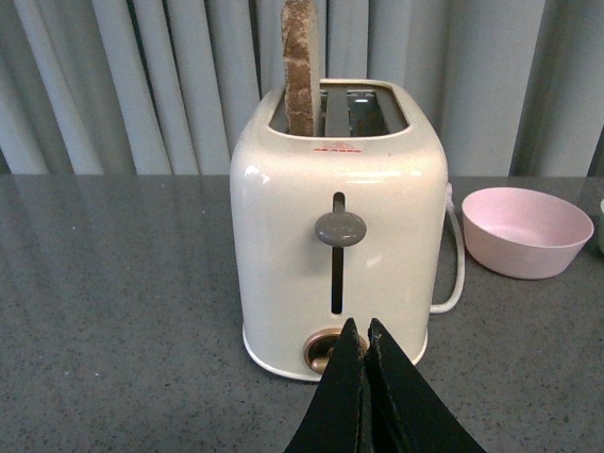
Work out which of the surface at (x=405, y=191) and the surface at (x=289, y=422) is closer to the camera. Reply in plain English.
It's the surface at (x=405, y=191).
Work out which of the surface at (x=179, y=134) and the surface at (x=469, y=291) is closer to the camera. Reply in plain English.
It's the surface at (x=469, y=291).
Work out which of the surface at (x=102, y=296) and the cream toaster seen at (x=337, y=230) is closer to the camera. Reply in plain English.
It's the cream toaster seen at (x=337, y=230).
Depth of the surface at (x=404, y=24) from the viewer? Reply in plain English.
Roughly 19.7 in from the viewpoint.
Could you work out the distance between the cream toaster seen at (x=337, y=230) and the surface at (x=102, y=296)? Reply in plain English.
Just about 11.2 in.
How far does the camera sit from the surface at (x=538, y=2)? Reply in plain English.
The surface at (x=538, y=2) sits about 18.7 in away.
How far is the surface at (x=469, y=291) away from the surface at (x=179, y=134)? Reply in plain English.
Straight line: 17.2 in.
